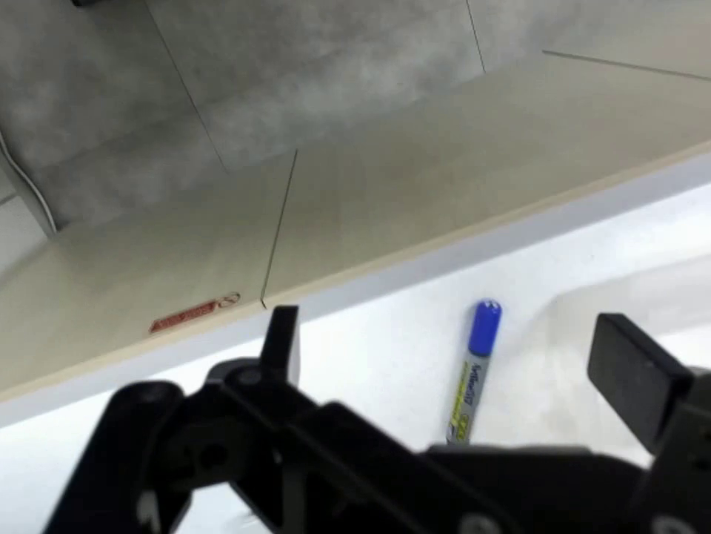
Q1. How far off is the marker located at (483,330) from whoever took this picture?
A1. It's about 14.8 inches away.

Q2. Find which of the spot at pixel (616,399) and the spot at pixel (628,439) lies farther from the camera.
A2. My answer is the spot at pixel (628,439).

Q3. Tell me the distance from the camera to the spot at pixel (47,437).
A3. Roughly 16.7 inches.

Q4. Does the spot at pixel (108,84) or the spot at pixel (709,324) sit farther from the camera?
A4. The spot at pixel (108,84) is deeper.

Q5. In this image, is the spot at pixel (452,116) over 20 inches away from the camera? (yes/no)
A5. Yes.

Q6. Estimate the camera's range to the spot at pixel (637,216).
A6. Depth: 14.3 inches.

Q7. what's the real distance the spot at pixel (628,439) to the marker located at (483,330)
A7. Best guess: 7.1 inches.

